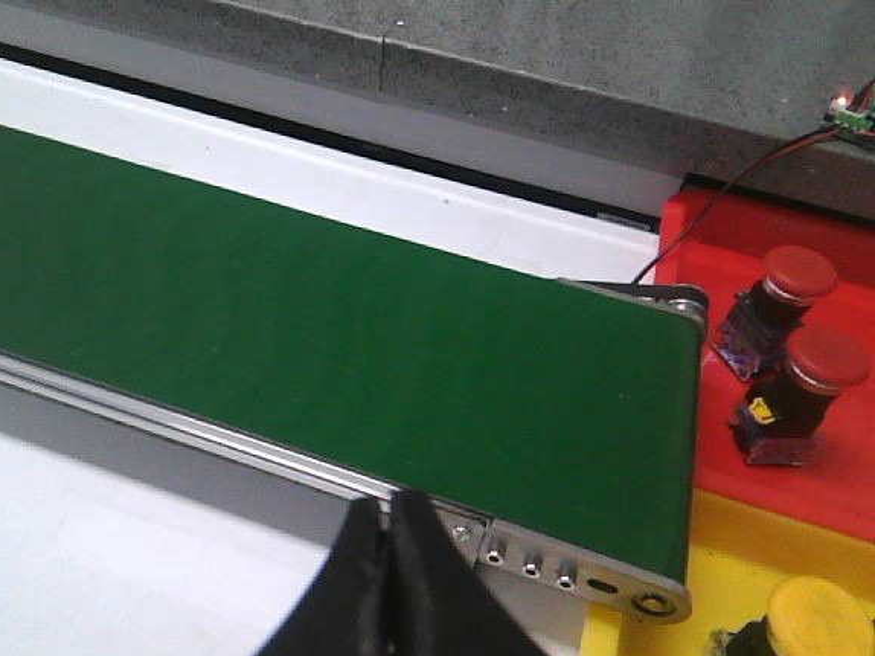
Taking the red button at (799, 270) as the starting point, is the yellow button at (819, 629) up or down in the frame?

Down.

What's the sideways direction that gets the gripper in line with the yellow button at (819, 629)?

Right.

Which way do we move the red button at (799, 270) to line it up with the gripper, right or left in the photo?

Left.

To come in line with the gripper, should the red plastic tray at (830, 492) be moved right or left in this photo?

Left.

To place the red plastic tray at (830, 492) at the red button at (799, 270), would a person move it down or up in the picture?

Up.

Along the camera's depth axis, is the yellow button at (819, 629) farther or closer than the red button at (799, 270)?

Closer.

